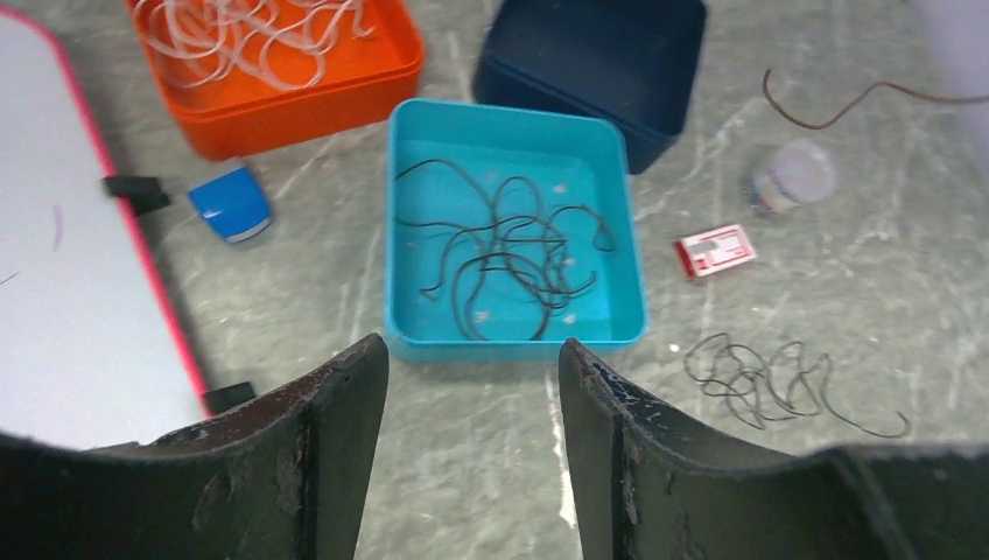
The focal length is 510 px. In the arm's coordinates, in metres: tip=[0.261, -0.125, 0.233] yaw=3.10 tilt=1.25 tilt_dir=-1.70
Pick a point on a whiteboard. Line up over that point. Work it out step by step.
Whiteboard: pixel (100, 382)
Where the gripper would land: (400, 414)
Offset right in the picture: about -0.163 m
Offset up in the picture: about 0.005 m
Picture right, in the arm's axes = (cos(yaw), sin(yaw)) = (cos(3.10), sin(3.10)) = (-0.999, 0.042)
Picture up, in the arm's axes = (-sin(yaw), cos(yaw)) = (-0.042, -0.999)
Move = offset right * picture right + offset up * picture up = -0.163 * (-0.999, 0.042) + 0.005 * (-0.042, -0.999) = (0.163, -0.012) m
Target = tip + move = (0.261, -0.125) + (0.163, -0.012) = (0.424, -0.137) m
Distance to move = sqrt(0.163^2 + (-0.012)^2) = 0.163 m
Lined up to begin with (within 0.02 m)? 0.163 >= 0.02, so no
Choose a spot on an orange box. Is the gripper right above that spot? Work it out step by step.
Orange box: pixel (242, 119)
Where the gripper would land: (400, 414)
Offset right in the picture: about -0.126 m
Offset up in the picture: about 0.185 m
Picture right, in the arm's axes = (cos(yaw), sin(yaw)) = (cos(3.10), sin(3.10)) = (-0.999, 0.042)
Picture up, in the arm's axes = (-sin(yaw), cos(yaw)) = (-0.042, -0.999)
Move = offset right * picture right + offset up * picture up = -0.126 * (-0.999, 0.042) + 0.185 * (-0.042, -0.999) = (0.118, -0.190) m
Target = tip + move = (0.261, -0.125) + (0.118, -0.190) = (0.379, -0.315) m
Distance to move = sqrt(0.118^2 + (-0.190)^2) = 0.224 m
Lined up (within 0.02 m)? 0.224 >= 0.02, so no
